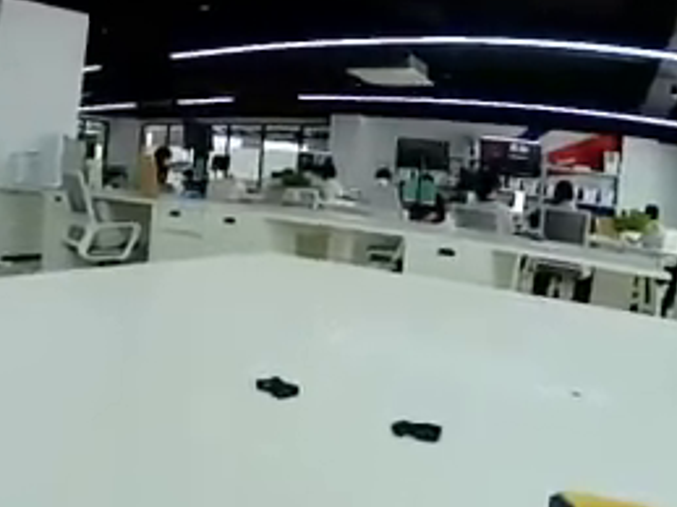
Query: What's the camera's distance to point (x=550, y=40)? Reply in plain English.
Result: The depth is 4.35 meters.
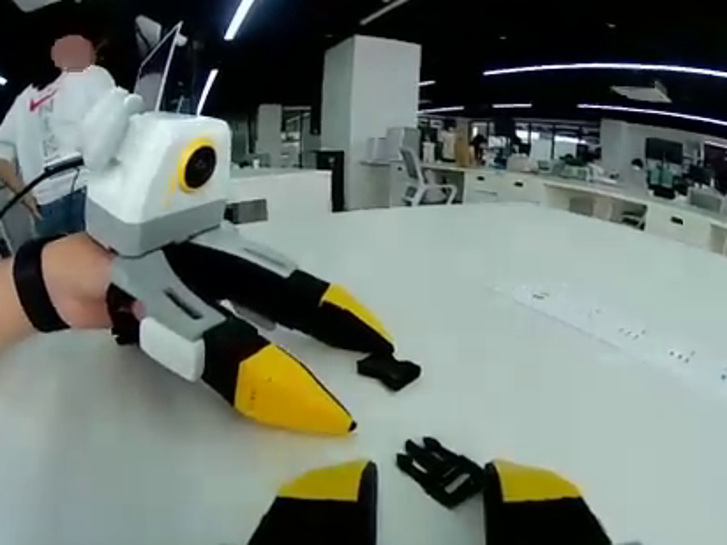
Query: What's the camera's distance to point (x=157, y=224)? Reply in plain English.
Result: The depth is 0.17 meters.
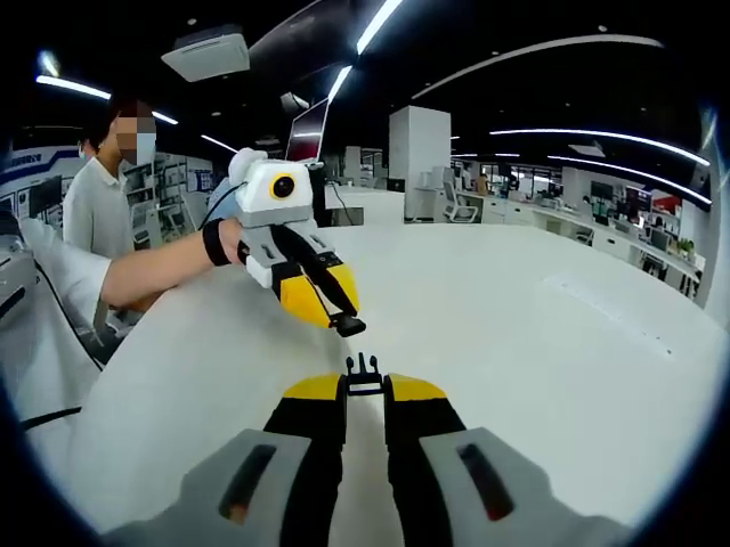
Query: What's the camera's distance to point (x=453, y=202)? Reply in plain English.
Result: The depth is 3.16 meters.
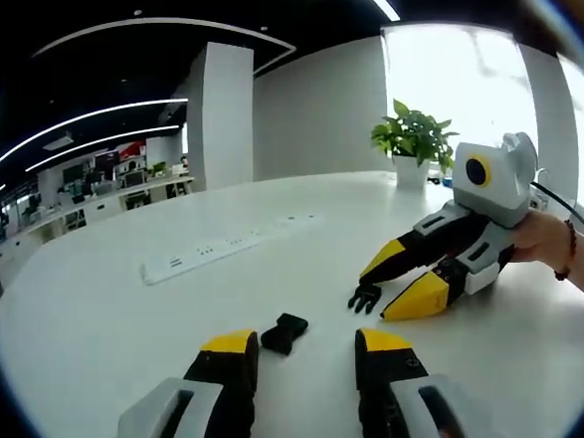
Query: What's the camera's distance to point (x=292, y=417)? Reply in plain English.
Result: The depth is 0.07 meters.
